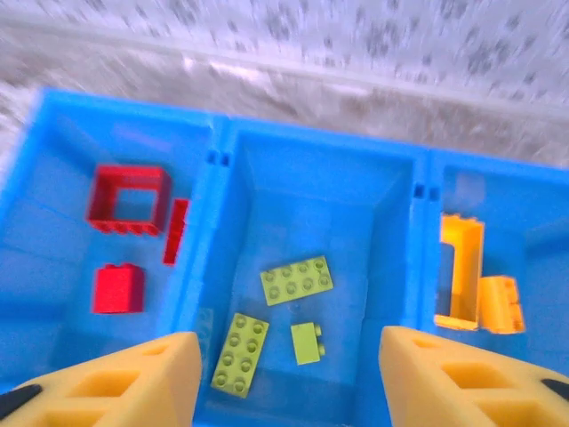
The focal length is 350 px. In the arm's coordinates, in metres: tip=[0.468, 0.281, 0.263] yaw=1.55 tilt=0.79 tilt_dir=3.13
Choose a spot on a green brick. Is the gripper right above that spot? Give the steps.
Green brick: at (242, 349)
Going straight down, the gripper lands at: (291, 341)
Offset right in the picture ≈ -0.043 m
Offset up in the picture ≈ -0.005 m
Picture right, in the arm's axes = (cos(yaw), sin(yaw)) = (cos(1.55), sin(1.55)) = (0.021, 1.000)
Picture up, in the arm's axes = (-sin(yaw), cos(yaw)) = (-1.000, 0.021)
Move = offset right × picture right + offset up × picture up = -0.043 × (0.021, 1.000) + (-0.005) × (-1.000, 0.021) = (0.004, -0.043) m
Target = tip + move = (0.468, 0.281) + (0.004, -0.043) = (0.472, 0.238) m
Distance to move = √(0.004² + (-0.043)²) = 0.043 m
Lined up (within 0.02 m)? 0.043 ≥ 0.02, so no
